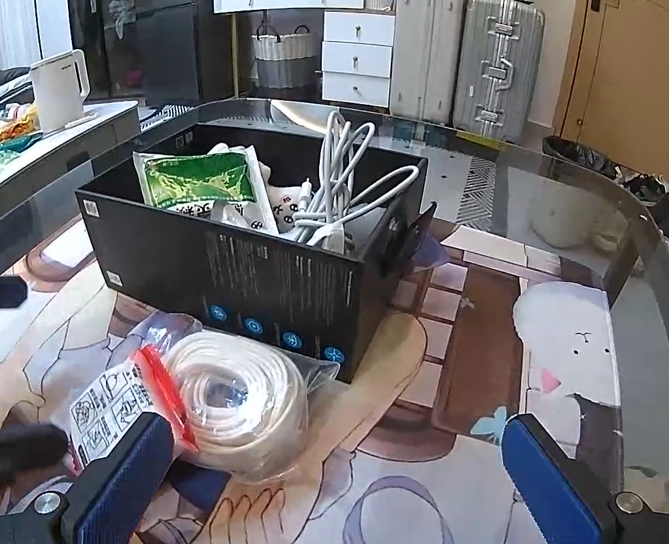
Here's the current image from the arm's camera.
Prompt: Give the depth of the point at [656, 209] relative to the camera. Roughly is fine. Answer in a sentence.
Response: That's 1328 millimeters.

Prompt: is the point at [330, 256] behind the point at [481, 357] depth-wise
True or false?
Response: false

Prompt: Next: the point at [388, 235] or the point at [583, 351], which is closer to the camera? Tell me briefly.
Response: The point at [388, 235], by the look of it.

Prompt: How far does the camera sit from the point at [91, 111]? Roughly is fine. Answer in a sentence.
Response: Its depth is about 1002 millimeters.

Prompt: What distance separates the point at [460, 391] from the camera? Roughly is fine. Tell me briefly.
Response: 189 millimeters or so.

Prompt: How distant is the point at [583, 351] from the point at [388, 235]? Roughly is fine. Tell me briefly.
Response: Roughly 148 millimeters.

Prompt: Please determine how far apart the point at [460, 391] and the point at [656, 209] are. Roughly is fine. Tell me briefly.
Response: ~1800 millimeters

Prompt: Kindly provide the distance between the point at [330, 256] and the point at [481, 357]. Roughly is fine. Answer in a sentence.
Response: It comes to 112 millimeters.

